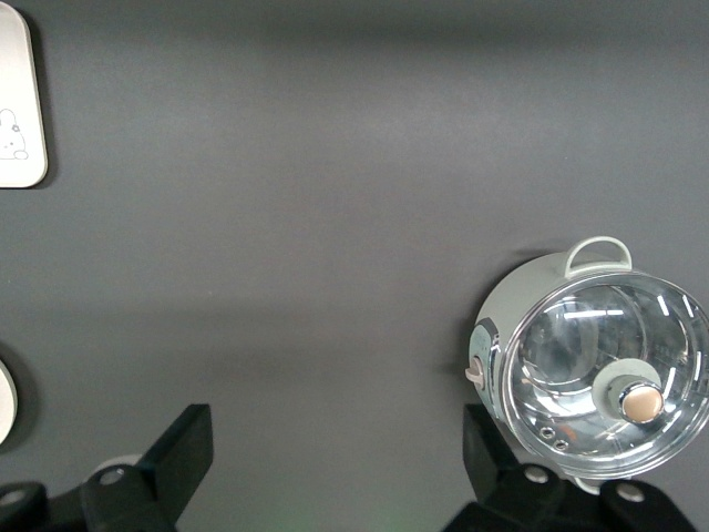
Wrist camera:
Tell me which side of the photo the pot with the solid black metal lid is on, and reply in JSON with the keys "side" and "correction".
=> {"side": "right", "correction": "The pot's lid is clear and see-through, not solid black metal."}
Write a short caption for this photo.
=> Pale electric pot on a grey surface
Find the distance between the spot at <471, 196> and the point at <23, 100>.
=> 58.4cm.
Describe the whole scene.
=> A pale pot with a clear lid and a loop handle sits on the right side of a plain grey surface. At the left edge, a white rounded item with a small cartoon animal drawing and another round white item are only partly in view. Two black gripper fingers reach in from the bottom of the photo.
